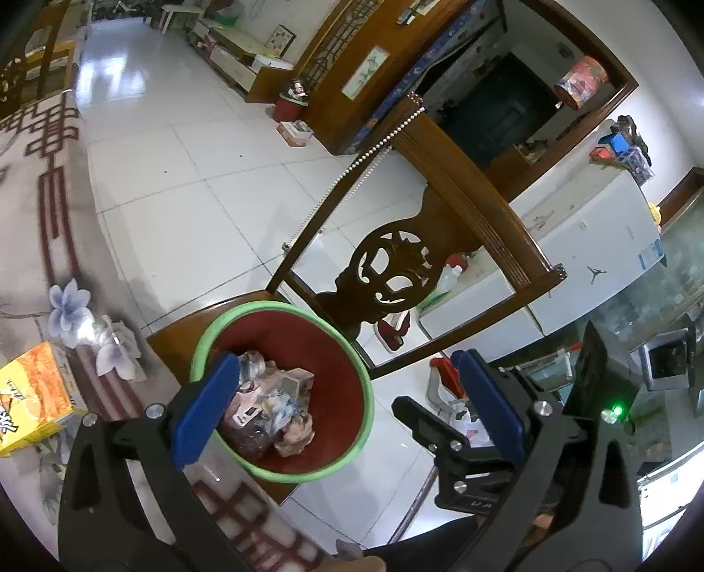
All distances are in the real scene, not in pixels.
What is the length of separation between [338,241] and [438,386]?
0.994 m

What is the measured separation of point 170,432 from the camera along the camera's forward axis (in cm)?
5.8

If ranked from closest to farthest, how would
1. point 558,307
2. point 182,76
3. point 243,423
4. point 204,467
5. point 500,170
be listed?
point 204,467 < point 243,423 < point 558,307 < point 182,76 < point 500,170

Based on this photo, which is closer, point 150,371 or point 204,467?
point 204,467

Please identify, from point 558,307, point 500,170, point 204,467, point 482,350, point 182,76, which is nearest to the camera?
point 204,467

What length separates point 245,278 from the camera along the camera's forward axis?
3.628 ft

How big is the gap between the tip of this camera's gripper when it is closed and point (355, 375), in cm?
28.3

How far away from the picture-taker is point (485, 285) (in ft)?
4.179

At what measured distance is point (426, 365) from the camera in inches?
56.59

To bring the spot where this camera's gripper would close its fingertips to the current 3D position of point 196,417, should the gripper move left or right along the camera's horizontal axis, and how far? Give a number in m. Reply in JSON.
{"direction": "left", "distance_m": 0.050}

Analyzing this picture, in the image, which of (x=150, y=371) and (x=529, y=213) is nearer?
(x=150, y=371)

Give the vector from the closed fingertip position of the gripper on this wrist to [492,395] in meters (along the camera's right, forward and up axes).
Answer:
(0.050, -0.052, -0.007)

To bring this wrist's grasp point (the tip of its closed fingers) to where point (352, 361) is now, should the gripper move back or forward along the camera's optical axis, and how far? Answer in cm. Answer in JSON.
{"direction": "forward", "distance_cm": 26.2}

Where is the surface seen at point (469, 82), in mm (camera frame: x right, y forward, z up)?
(1502, 2524, 2429)

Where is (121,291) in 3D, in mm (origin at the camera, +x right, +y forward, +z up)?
(-229, 199, -16)

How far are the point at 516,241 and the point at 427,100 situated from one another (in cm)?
272.4

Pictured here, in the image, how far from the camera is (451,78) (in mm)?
2195

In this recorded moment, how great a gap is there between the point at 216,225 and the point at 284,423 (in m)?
1.031

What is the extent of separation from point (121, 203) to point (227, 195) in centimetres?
57.2

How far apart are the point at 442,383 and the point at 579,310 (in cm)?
85.3

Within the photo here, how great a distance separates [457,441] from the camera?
0.402 feet

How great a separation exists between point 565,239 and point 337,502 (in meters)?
1.481

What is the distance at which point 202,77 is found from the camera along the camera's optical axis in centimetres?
174.3

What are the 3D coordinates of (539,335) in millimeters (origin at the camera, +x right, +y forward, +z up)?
(1006, 1156, -316)

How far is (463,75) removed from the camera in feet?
7.316

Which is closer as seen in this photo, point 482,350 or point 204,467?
point 204,467

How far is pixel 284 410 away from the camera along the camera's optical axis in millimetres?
405
